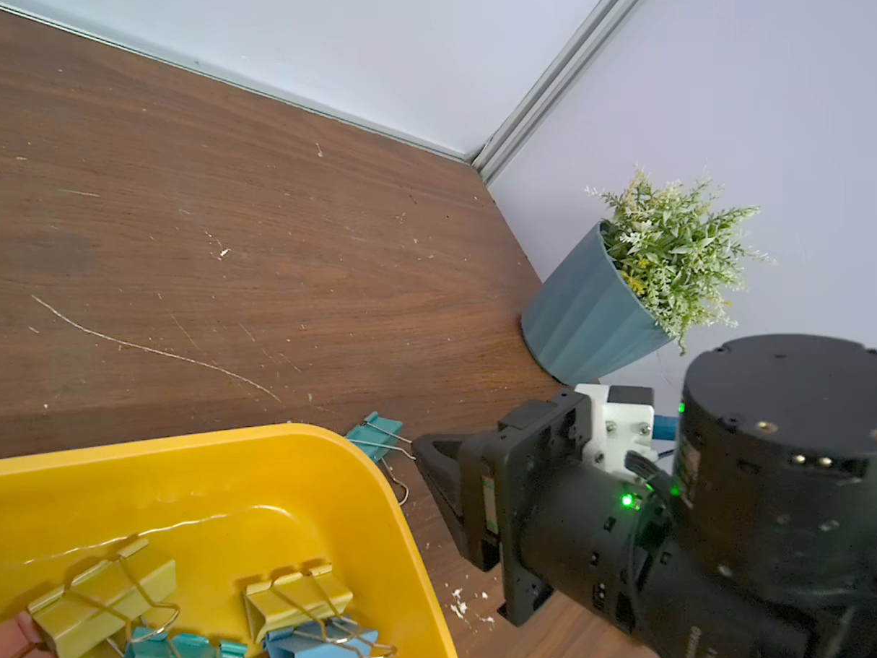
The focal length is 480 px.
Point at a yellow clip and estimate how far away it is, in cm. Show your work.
Pixel: (84, 610)
Edges: (90, 568), (126, 625)
Size in pixels = sqrt((126 - 90)^2 + (625 - 568)^2) = 67 px
Physical size: about 2.8 cm
Distance from the camera = focal length * physical size / size in pixels = 480 * 2.8 / 67 = 20.1 cm
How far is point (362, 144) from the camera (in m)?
0.552
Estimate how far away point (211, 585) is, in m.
0.244
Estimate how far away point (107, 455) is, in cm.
18.5
